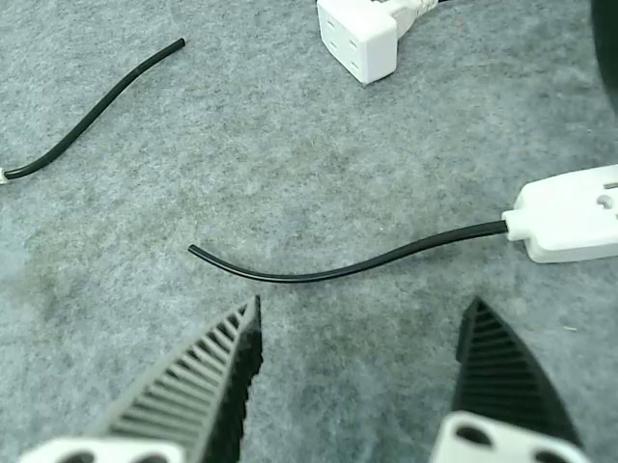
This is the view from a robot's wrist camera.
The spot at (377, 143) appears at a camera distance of 20.3 centimetres.
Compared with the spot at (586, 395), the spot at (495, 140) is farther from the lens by 5.0 centimetres.
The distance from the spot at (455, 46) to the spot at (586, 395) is 16.8 centimetres.
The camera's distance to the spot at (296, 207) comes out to 19.5 centimetres.
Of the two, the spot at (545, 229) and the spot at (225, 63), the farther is the spot at (225, 63).
